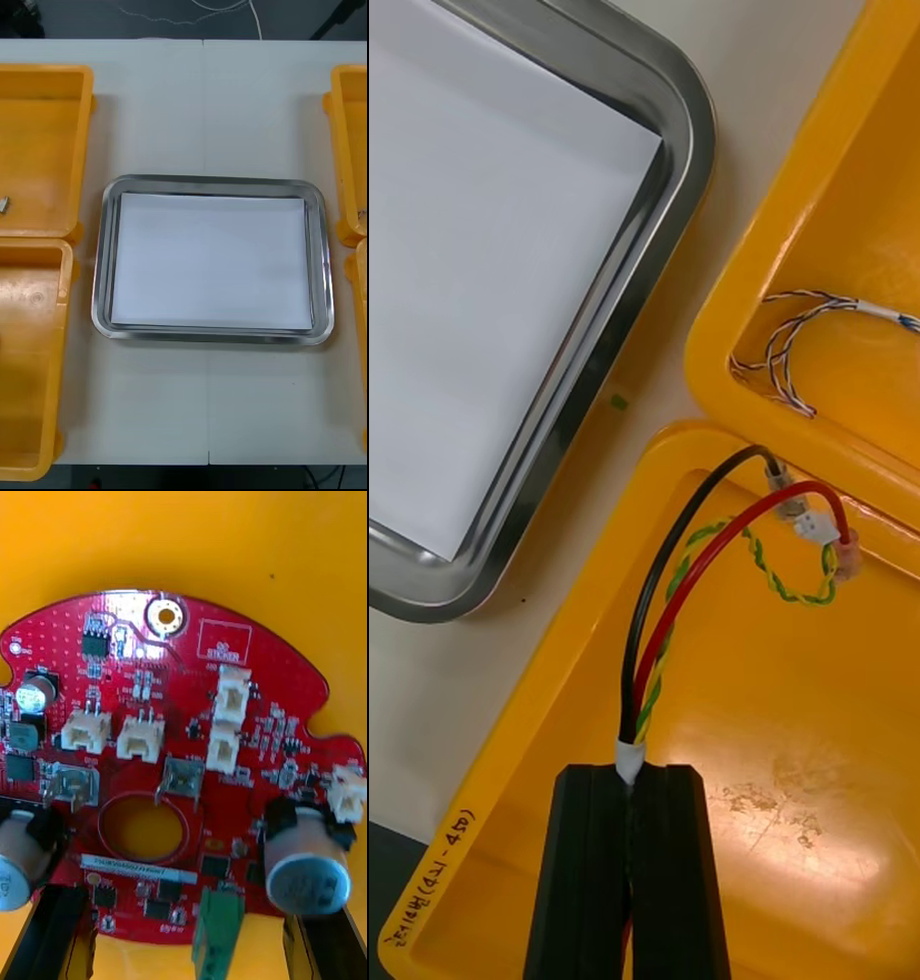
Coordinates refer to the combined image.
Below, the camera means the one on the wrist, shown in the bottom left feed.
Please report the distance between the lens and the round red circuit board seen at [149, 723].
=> About 8.8cm
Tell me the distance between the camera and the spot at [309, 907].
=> About 8.5cm
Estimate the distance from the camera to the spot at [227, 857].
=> About 10.3cm
